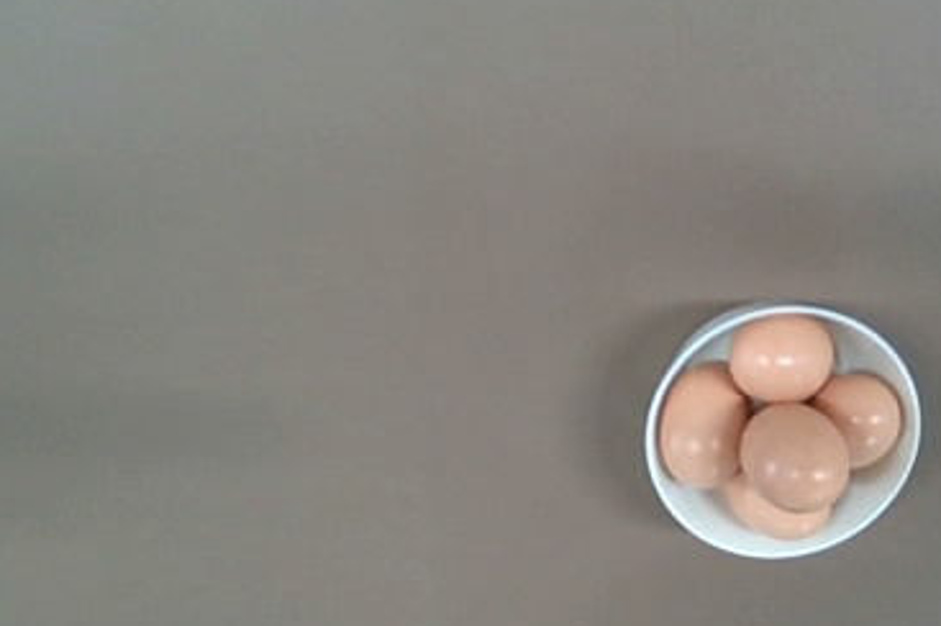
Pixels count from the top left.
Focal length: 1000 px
Would moving the orange-brown egg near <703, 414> left or right bring it to the horizontal centre of the image?
Left
If the robot picked up the orange-brown egg, which way would it have to carry it in the image to reach the white bowl near <703, 514>, down or up?
Down
Compared with 2 centimeters, is the orange-brown egg narrower?
Nope
For horizontal centring in the photo, must the white bowl near <703, 514> travel left or right?
Left
